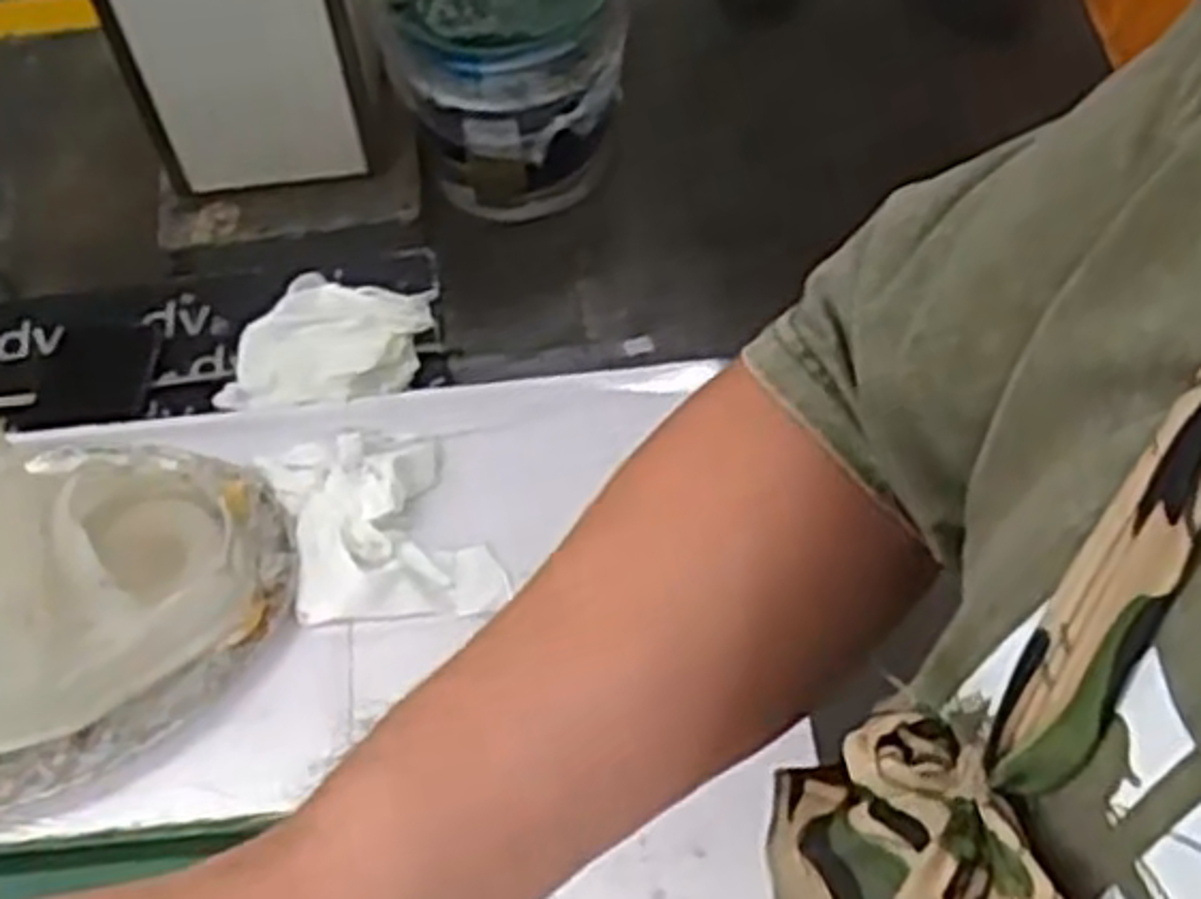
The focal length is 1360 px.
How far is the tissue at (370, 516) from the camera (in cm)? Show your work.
Edges: (297, 588), (514, 588)
Actual size: about 12.2 cm
Apparent size = 514 - 297 = 217 px
Distance = focal length * actual size / apparent size = 1360 * 12.2 / 217 = 76.5 cm
